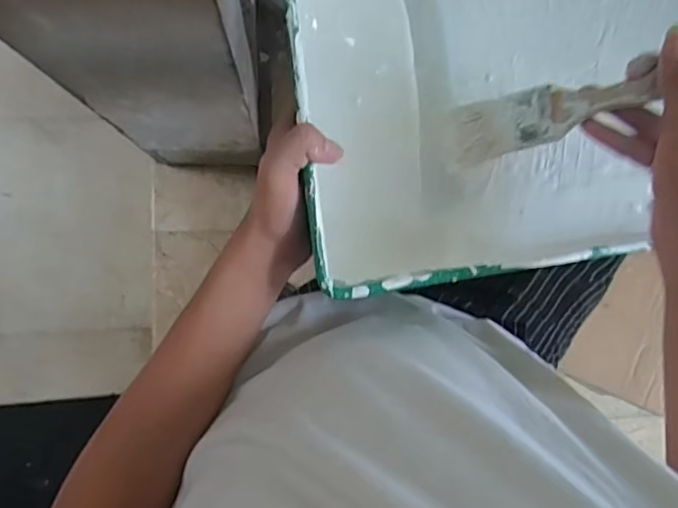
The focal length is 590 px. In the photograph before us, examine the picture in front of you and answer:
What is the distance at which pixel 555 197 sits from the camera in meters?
0.43

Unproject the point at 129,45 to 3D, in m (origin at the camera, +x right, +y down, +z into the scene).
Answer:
(-0.235, -0.238, 0.706)

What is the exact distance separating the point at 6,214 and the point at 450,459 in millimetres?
1821

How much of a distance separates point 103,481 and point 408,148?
29.5 centimetres

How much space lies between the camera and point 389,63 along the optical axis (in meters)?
0.43

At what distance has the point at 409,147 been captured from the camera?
0.43 metres

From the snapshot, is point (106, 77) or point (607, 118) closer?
point (607, 118)

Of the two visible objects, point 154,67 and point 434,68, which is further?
point 154,67

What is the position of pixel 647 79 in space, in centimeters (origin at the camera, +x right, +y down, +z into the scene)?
(17.9, -10.1, 32.7)

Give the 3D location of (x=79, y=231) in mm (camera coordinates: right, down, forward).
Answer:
(-752, -65, 1812)

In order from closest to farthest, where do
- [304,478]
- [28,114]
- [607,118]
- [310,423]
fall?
[304,478] < [310,423] < [607,118] < [28,114]

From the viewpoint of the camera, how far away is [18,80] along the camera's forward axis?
1702 millimetres

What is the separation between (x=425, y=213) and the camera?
437mm

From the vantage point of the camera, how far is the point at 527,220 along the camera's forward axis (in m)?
0.43

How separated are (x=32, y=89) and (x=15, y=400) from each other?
35.02 inches

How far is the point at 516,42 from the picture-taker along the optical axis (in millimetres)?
428

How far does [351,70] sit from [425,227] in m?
0.13

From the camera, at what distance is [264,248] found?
38.6cm

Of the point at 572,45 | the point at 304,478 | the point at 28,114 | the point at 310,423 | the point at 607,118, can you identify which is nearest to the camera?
the point at 304,478

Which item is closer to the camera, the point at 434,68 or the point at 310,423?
the point at 310,423

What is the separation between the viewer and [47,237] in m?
1.80

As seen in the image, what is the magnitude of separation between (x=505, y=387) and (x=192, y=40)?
21.14 inches

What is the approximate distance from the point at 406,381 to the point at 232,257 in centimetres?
14.3
